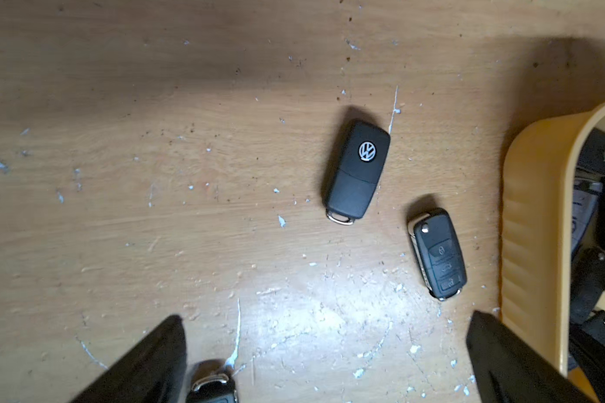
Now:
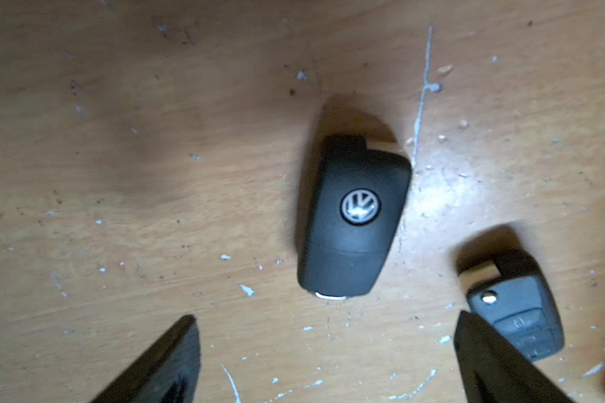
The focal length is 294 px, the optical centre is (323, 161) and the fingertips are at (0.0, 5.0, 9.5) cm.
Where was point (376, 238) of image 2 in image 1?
[372, 173]
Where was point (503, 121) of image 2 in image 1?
[425, 134]
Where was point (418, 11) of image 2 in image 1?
[392, 78]
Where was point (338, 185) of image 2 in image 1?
[359, 136]
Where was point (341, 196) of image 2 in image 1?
[360, 142]
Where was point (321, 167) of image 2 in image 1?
[350, 129]
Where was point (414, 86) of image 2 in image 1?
[389, 108]
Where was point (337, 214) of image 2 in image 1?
[356, 152]
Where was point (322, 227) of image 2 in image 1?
[347, 159]
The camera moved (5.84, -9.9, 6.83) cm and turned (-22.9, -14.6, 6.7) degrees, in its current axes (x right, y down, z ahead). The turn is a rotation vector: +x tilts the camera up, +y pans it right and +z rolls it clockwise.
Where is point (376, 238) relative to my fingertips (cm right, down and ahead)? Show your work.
In image 1: (372, 173)
Lens distortion: small
With the camera's turn undone = (372, 173) rotated by (22.9, 14.6, -6.7) degrees = (456, 34)
Disparity in y = 34 − 238 = -204 px
Pixels from centre = 34 − 161 = -127 px
Depth = (focal length × move down − pixels from centre × move ahead) / disparity = (294 × (-9.9) − (-127) × 6.83) / (-204) = (-2910.6 − (-867.41)) / (-204) = -2043.19 / (-204) = 10.0 cm
Right of the camera = (x − centre x) × depth / focal length = (376 − 323) × 10.0 / 294 = 1.8 cm
Down from the camera = (y − centre y) × depth / focal length = (238 − 161) × 10.0 / 294 = 2.6 cm
Offset = (right, down, depth) − fingertips = (1.8, 2.6, 10.0) − (0.0, 5.0, 9.5) = (1.8, -2.4, 0.5) cm
Would closing now pinch that exact spot? no
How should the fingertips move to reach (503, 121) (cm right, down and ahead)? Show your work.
In image 1: (425, 134)
Lens distortion: small
With the camera's turn undone = (425, 134) rotated by (22.9, 14.6, -6.7) degrees = (531, -33)
Disparity in y = -33 − 121 = -154 px
Pixels from centre = -33 − 161 = -194 px
Depth = (focal length × move down − pixels from centre × move ahead) / disparity = (294 × (-9.9) − (-194) × 6.83) / (-154) = (-2910.6 − (-1325.02)) / (-154) = -1585.58 / (-154) = 10.3 cm
Right of the camera = (x − centre x) × depth / focal length = (503 − 323) × 10.3 / 294 = 6.3 cm
Down from the camera = (y − centre y) × depth / focal length = (121 − 161) × 10.3 / 294 = -1.4 cm
Offset = (right, down, depth) − fingertips = (6.3, -1.4, 10.3) − (0.0, 5.0, 9.5) = (6.3, -6.4, 0.8) cm
Would closing now pinch that exact spot? no
